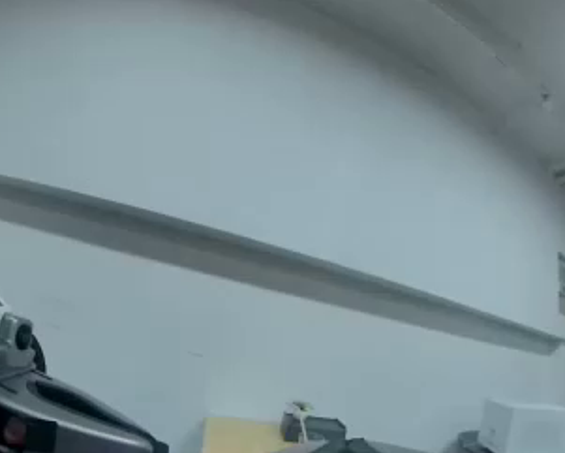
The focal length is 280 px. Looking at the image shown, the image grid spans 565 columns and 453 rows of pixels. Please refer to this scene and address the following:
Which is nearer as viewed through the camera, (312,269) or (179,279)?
(179,279)

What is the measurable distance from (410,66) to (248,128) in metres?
1.262

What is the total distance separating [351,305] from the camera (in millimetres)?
1315

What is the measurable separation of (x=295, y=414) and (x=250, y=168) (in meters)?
1.031

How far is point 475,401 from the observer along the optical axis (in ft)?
4.115

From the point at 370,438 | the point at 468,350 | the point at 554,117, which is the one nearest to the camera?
the point at 370,438

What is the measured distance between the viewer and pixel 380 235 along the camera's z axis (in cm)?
128.6

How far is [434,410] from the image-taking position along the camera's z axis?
3.930ft

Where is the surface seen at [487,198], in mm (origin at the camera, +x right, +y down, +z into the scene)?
(1304, -249, 1571)

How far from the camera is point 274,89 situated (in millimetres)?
1425

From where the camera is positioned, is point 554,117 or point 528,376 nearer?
point 528,376

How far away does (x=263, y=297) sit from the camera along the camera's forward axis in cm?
124.9

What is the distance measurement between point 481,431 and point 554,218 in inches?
78.02

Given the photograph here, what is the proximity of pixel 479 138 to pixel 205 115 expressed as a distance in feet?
5.798

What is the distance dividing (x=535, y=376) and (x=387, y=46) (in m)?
2.702

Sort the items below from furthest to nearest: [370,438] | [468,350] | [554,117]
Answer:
[554,117]
[468,350]
[370,438]

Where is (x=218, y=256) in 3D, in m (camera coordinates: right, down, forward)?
(-0.279, 0.125, 1.268)

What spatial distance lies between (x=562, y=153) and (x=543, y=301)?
4.592 feet

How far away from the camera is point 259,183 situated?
4.079 ft

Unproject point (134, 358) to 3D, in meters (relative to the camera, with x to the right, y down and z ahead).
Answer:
(-0.632, 0.496, 1.072)

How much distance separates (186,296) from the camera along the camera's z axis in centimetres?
119.4

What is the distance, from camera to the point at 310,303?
1.280 meters

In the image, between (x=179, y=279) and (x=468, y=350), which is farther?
(x=468, y=350)
